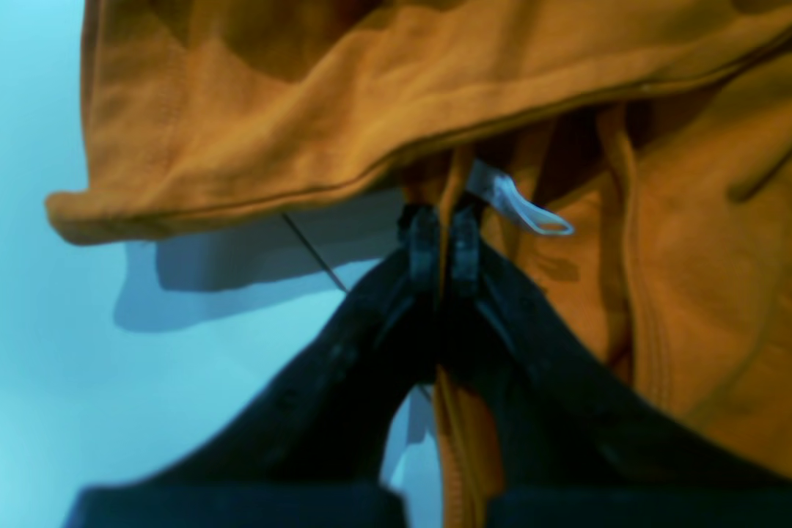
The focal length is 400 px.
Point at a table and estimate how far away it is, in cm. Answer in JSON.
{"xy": [30, 329], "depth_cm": 13.2}
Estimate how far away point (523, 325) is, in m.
0.074
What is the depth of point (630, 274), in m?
0.116
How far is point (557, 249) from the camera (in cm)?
12.3
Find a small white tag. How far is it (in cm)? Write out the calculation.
Position in the image: (517, 204)
Opposite edges: (470, 171), (563, 236)
Size in pixels = √((563 − 470)² + (236 − 171)²) = 113 px
Real size ≈ 3.4 cm
Distance = focal length × real size / size in pixels = 400 × 3.4 / 113 = 12.0 cm
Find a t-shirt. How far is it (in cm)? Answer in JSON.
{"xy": [741, 293], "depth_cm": 11.5}
